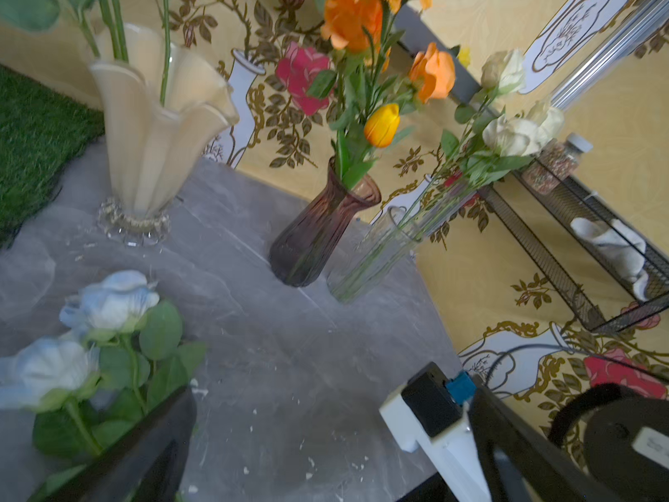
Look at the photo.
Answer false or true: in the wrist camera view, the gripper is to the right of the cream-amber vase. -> true
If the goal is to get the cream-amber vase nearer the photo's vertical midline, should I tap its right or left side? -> left
